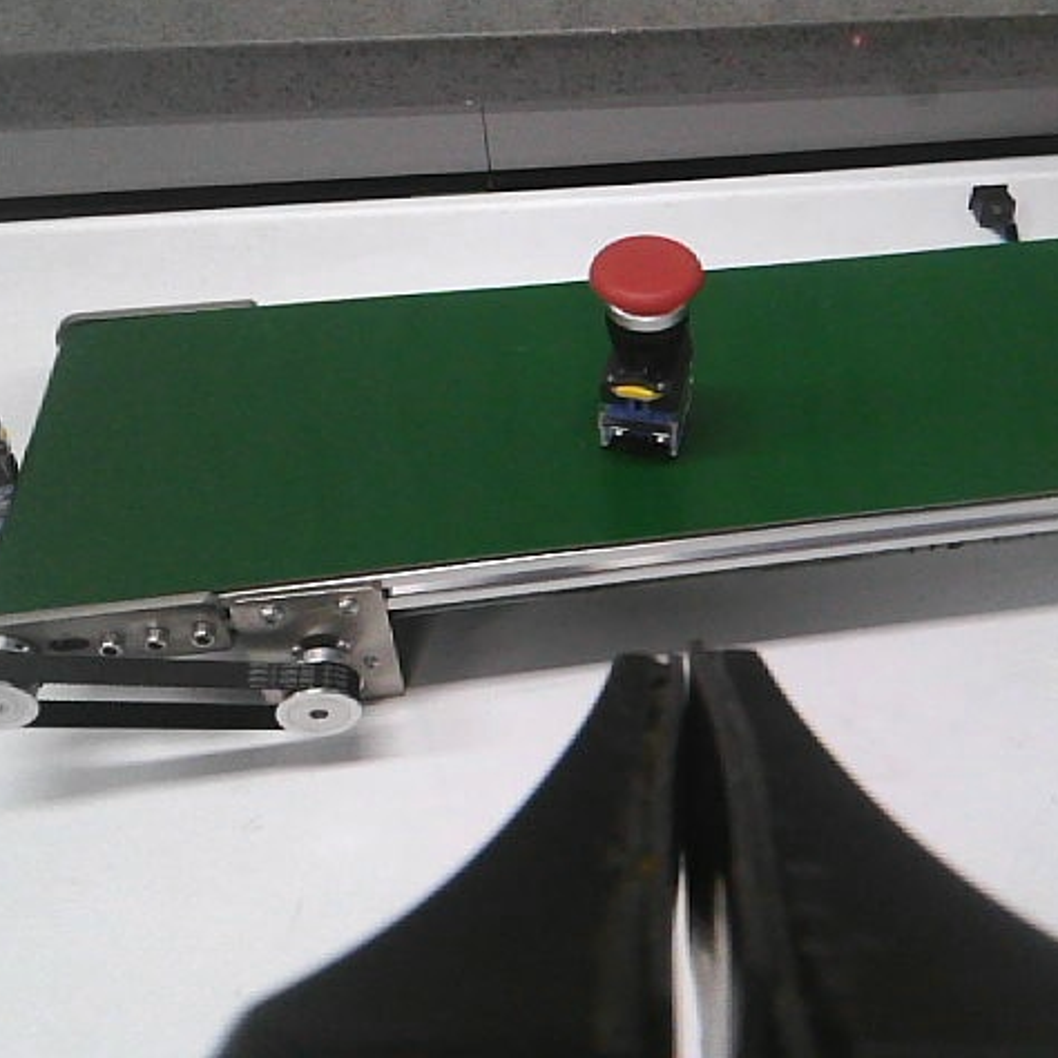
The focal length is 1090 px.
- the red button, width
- about 3.7 centimeters
